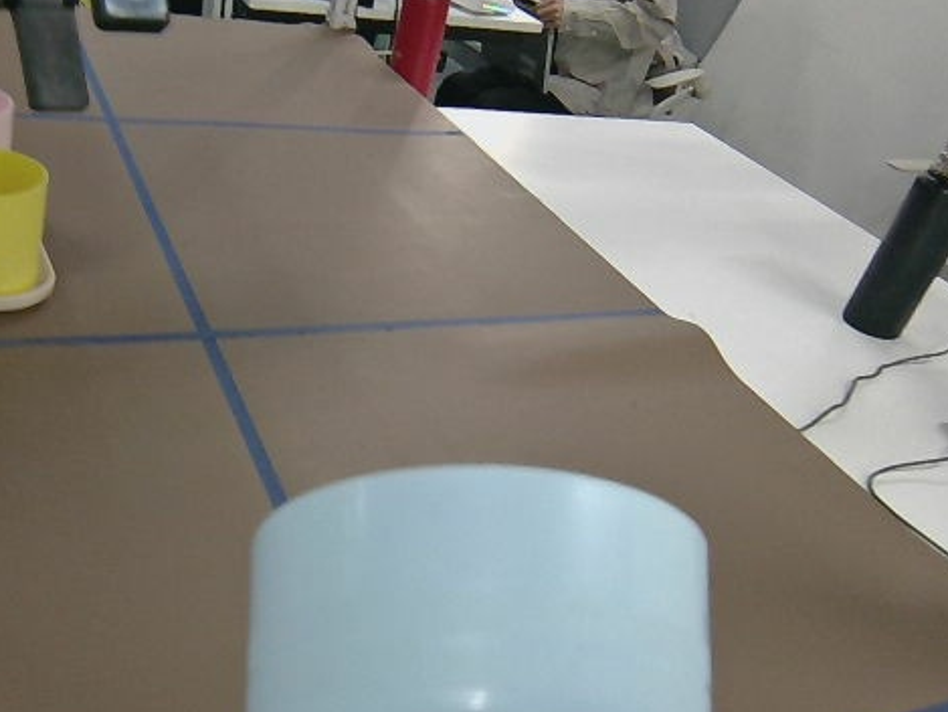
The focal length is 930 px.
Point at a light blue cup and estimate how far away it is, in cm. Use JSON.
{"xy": [480, 652], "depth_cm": 10.2}
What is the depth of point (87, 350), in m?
0.60
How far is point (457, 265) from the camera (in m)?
0.80
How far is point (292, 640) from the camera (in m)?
0.11
